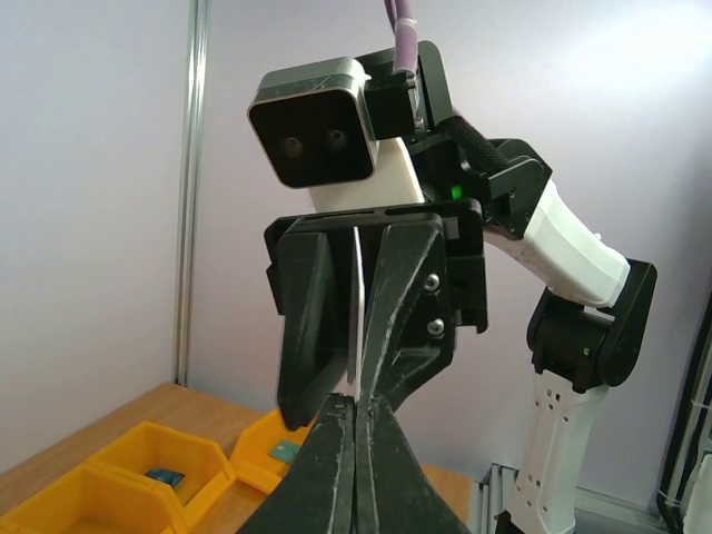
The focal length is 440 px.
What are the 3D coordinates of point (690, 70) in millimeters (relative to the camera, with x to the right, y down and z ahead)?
(512, -293, 655)

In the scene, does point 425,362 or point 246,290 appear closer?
point 425,362

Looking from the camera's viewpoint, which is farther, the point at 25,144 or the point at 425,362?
the point at 25,144

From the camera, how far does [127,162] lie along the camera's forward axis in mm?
798

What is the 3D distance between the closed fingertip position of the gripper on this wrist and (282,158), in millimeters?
114

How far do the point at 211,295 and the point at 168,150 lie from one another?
0.32m

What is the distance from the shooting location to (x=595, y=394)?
43.6 cm

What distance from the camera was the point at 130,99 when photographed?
2.559 feet

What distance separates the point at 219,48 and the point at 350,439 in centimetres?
97.4

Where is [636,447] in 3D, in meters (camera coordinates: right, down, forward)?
(0.503, 0.326, 0.763)

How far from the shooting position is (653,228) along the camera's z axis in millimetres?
704

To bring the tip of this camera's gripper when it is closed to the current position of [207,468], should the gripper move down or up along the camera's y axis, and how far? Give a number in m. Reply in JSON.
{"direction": "down", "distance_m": 0.292}

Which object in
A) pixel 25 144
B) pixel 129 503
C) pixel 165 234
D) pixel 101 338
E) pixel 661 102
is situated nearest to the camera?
pixel 129 503

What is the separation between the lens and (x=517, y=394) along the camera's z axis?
813mm

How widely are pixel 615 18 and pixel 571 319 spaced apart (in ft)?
1.74

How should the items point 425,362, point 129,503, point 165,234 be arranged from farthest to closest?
point 165,234 > point 129,503 > point 425,362

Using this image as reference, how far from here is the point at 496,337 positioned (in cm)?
80.6

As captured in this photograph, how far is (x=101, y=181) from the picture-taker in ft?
2.48

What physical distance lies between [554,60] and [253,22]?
566 millimetres

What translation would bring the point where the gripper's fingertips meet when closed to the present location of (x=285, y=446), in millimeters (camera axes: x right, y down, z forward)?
(-127, 310, 721)

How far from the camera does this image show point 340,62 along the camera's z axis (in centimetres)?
16.2

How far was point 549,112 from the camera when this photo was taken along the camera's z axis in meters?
0.72

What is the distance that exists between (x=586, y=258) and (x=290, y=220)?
294 mm

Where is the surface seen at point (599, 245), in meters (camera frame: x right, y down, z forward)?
(0.222, -0.017, 0.389)

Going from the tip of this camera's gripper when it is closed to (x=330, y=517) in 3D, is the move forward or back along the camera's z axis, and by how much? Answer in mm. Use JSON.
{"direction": "back", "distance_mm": 43}

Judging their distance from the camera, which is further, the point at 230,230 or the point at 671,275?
the point at 230,230

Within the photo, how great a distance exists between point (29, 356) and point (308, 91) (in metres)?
0.76
